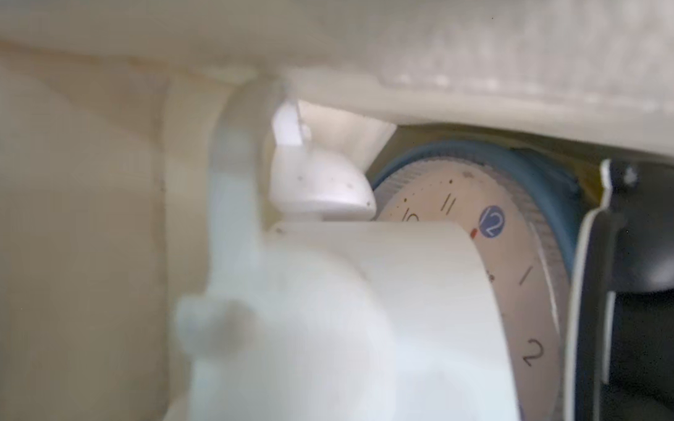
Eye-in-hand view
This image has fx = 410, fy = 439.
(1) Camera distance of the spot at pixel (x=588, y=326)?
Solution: 0.087 m
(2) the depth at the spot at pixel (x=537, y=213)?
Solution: 0.107 m
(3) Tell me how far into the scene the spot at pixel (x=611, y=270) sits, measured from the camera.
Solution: 0.092 m
